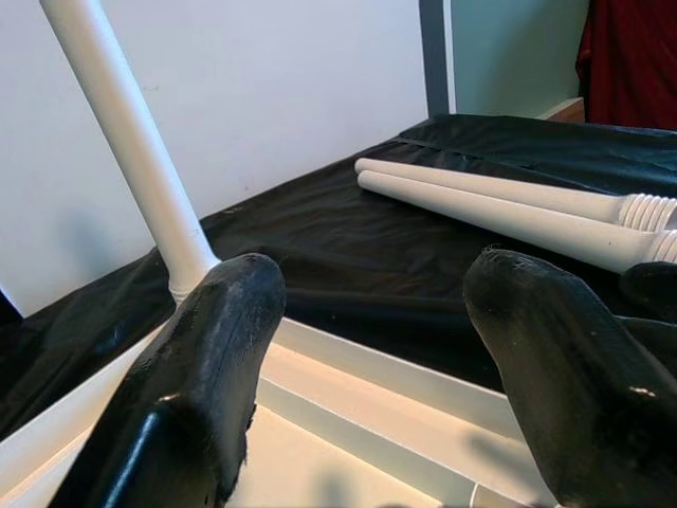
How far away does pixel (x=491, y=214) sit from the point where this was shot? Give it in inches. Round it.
17 inches
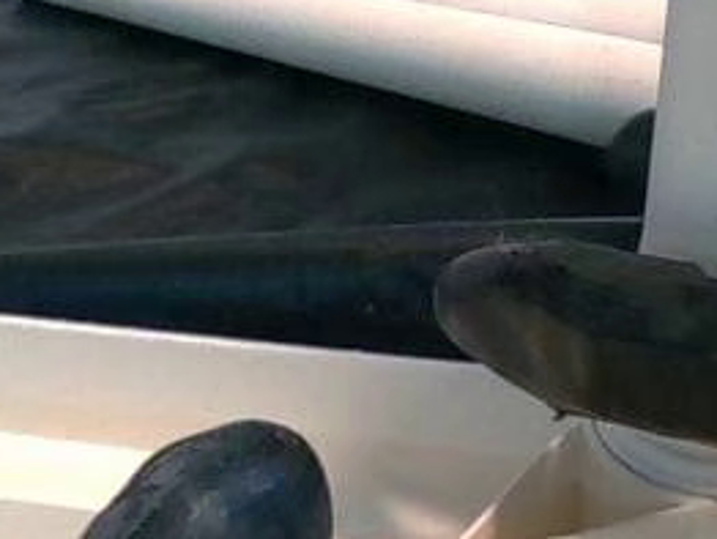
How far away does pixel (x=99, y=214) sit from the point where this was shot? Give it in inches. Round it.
16 inches
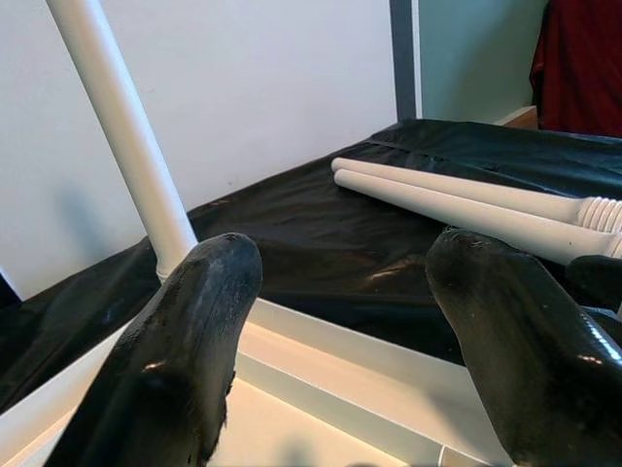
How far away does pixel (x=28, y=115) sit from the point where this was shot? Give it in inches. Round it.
17 inches
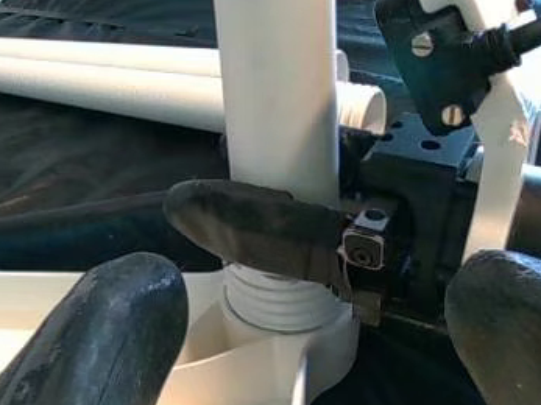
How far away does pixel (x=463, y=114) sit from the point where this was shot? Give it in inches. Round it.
6 inches
